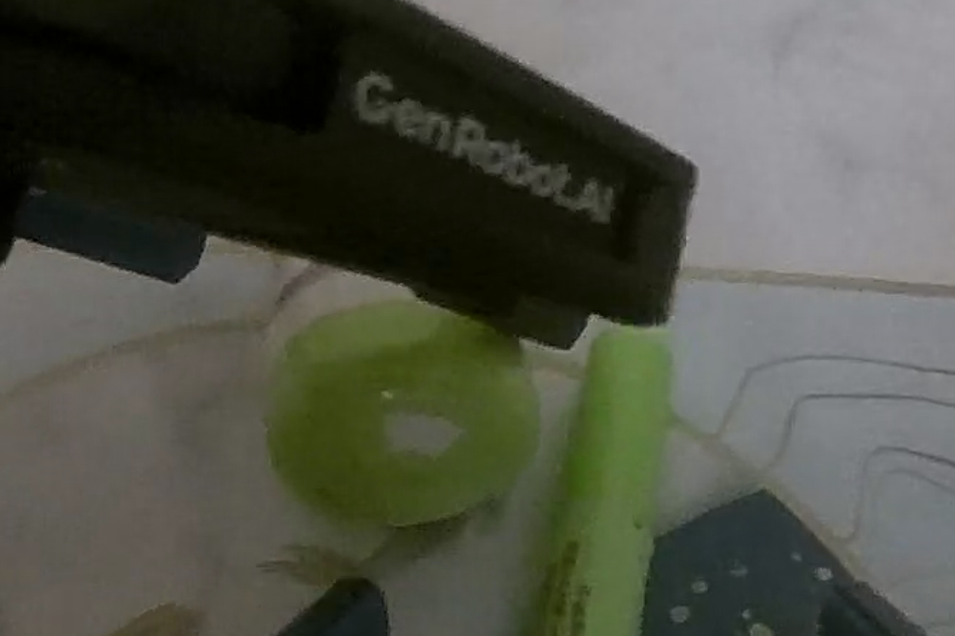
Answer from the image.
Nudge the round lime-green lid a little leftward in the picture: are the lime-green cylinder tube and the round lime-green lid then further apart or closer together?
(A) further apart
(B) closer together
(A)

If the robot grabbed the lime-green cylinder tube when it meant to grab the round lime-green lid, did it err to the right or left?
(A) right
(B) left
(A)

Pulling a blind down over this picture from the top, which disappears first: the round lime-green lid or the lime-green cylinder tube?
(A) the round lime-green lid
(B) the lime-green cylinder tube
(A)

